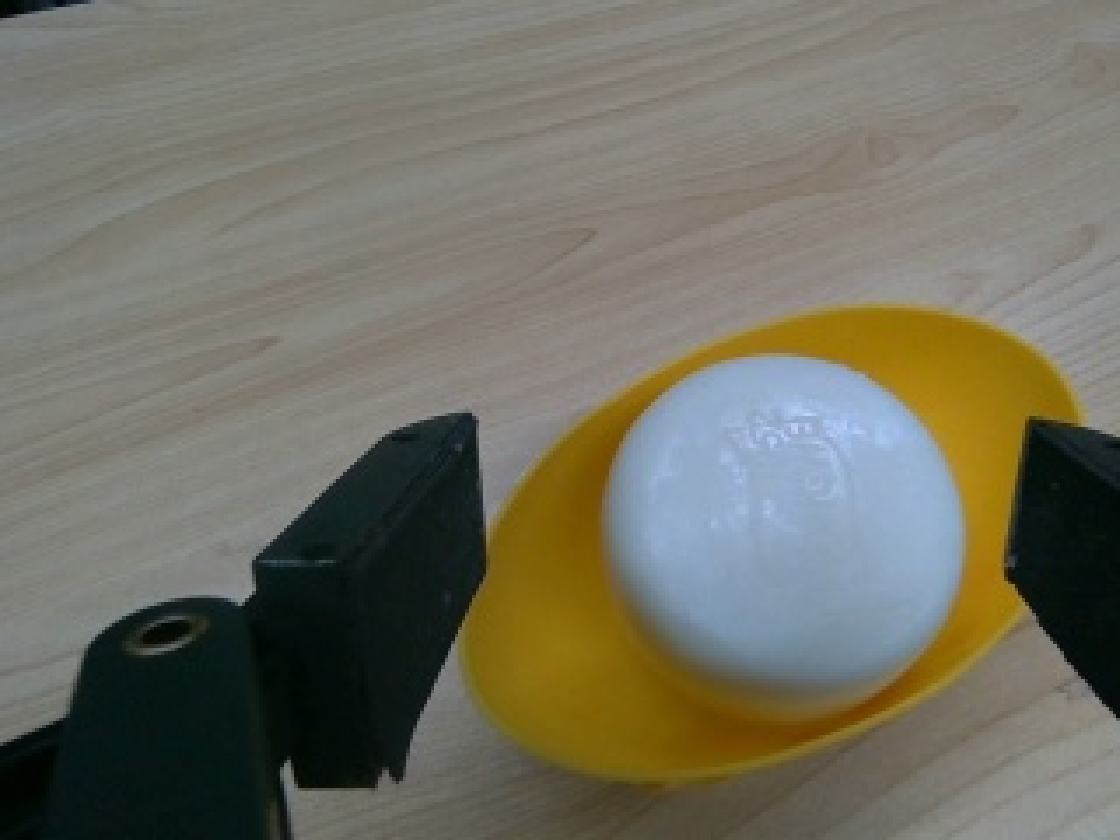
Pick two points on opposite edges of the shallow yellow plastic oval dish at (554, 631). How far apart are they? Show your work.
Physical size: about 7.8 cm
Opposite edges: (711, 341), (833, 739)
Apparent size = sqrt((833 - 711)^2 + (739 - 341)^2) = 416 px
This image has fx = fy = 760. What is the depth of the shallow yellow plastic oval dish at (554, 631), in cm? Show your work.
Depth = focal length * physical size / apparent size = 760 * 7.8 / 416 = 14.2 cm
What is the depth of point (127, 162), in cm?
24.3
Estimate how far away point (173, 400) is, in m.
0.204
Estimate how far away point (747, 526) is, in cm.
12.7
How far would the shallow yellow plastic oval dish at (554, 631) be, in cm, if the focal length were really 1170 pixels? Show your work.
Depth = focal length * physical size / apparent size = 1170 * 7.8 / 416 = 21.9 cm
